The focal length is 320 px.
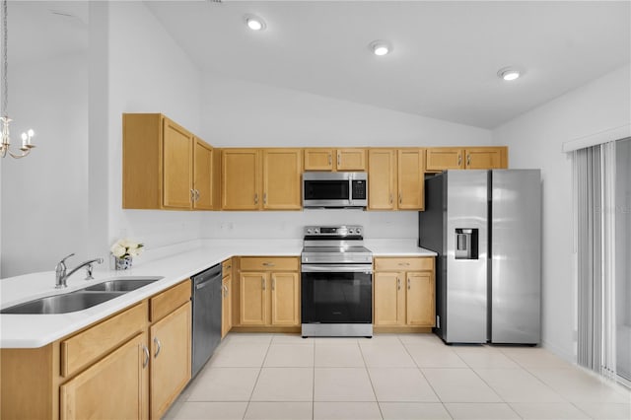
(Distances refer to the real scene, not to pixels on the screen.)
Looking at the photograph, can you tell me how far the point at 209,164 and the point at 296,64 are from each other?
4.78 feet

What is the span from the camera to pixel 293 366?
9.28 ft

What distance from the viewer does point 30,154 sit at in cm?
320

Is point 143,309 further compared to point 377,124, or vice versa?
point 377,124

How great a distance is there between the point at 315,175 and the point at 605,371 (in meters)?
3.19

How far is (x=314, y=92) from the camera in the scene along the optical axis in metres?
4.12

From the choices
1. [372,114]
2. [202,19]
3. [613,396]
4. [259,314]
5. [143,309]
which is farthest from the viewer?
[372,114]

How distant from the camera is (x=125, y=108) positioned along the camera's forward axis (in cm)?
254

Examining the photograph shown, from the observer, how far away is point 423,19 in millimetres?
2316

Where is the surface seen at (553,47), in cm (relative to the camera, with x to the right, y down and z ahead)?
(177, -121, 235)

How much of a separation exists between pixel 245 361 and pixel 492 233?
9.04ft

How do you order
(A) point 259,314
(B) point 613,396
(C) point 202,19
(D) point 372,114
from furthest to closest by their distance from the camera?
1. (D) point 372,114
2. (A) point 259,314
3. (C) point 202,19
4. (B) point 613,396

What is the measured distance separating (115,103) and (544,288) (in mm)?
4254

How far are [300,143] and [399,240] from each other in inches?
72.3

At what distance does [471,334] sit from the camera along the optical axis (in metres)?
3.26

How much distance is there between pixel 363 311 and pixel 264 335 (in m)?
1.14

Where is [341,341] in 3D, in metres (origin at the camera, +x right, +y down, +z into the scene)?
(0.28, 1.41, 3.40)

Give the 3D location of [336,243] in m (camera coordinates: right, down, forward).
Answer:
(0.27, 0.43, 4.08)

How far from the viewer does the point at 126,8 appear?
8.42ft

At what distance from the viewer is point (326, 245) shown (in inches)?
160

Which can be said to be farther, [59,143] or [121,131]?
[59,143]

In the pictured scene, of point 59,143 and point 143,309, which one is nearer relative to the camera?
point 143,309

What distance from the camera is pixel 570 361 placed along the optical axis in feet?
9.49
